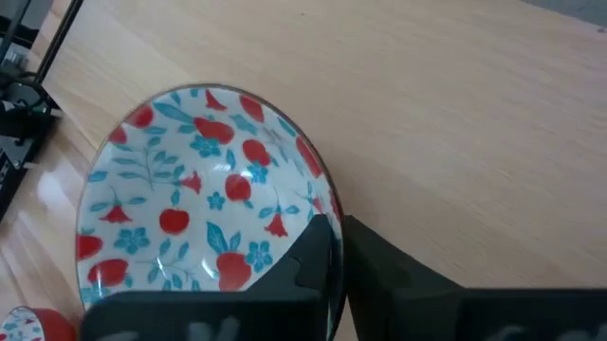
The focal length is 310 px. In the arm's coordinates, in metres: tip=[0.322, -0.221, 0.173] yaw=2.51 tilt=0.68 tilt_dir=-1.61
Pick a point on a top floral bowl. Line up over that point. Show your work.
Top floral bowl: pixel (210, 188)
Where the gripper would land: (358, 226)
Error right in the image ≈ -0.060 m
Error up in the image ≈ 0.017 m
Image right, in the arm's axes = (cos(yaw), sin(yaw)) = (cos(2.51), sin(2.51)) = (-0.807, 0.590)
Image up, in the arm's axes = (-sin(yaw), cos(yaw)) = (-0.590, -0.807)
Move = error right × image right + error up × image up = -0.060 × (-0.807, 0.590) + 0.017 × (-0.590, -0.807) = (0.038, -0.049) m
Target = tip + move = (0.322, -0.221) + (0.038, -0.049) = (0.360, -0.270) m
Distance to move = √(0.038² + (-0.049)²) = 0.062 m
Lined up before moving (within 0.02 m)? 0.062 ≥ 0.02, so no
